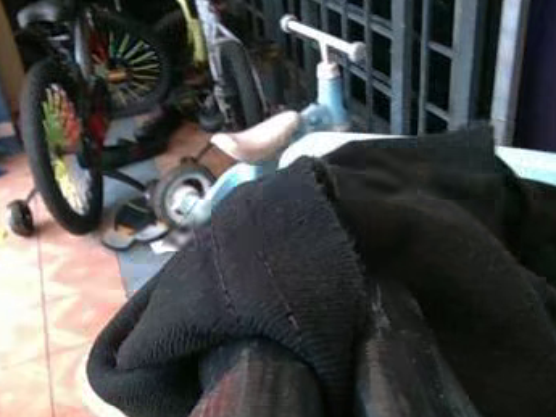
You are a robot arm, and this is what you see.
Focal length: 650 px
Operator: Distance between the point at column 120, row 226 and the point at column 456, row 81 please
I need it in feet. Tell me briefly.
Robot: Roughly 2.8 ft in a straight line.
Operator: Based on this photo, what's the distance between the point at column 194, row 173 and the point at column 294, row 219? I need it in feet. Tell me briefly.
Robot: Close to 5.0 ft.
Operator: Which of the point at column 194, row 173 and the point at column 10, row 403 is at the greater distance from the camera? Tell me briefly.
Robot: The farther one is the point at column 194, row 173.
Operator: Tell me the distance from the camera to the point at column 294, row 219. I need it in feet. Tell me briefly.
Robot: The depth is 0.3 ft.
